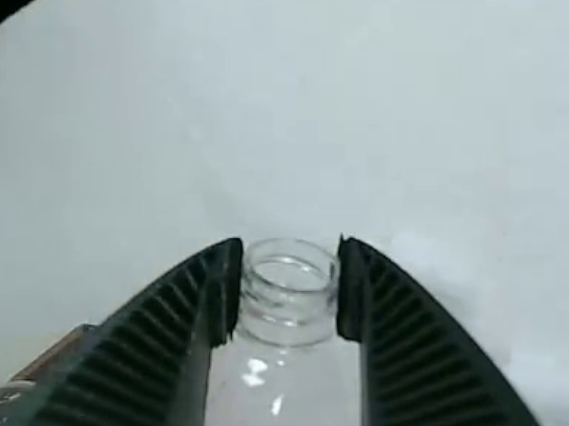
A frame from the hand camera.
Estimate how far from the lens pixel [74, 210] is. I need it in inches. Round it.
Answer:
Looks like 15 in.
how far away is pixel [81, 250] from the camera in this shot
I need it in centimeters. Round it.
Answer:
Approximately 38 cm.
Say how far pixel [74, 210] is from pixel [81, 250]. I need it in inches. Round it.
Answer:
About 1 in apart.
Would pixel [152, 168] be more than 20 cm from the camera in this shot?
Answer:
yes
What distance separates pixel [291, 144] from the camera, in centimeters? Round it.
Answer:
36 cm from the camera.
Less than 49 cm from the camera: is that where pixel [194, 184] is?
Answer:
yes
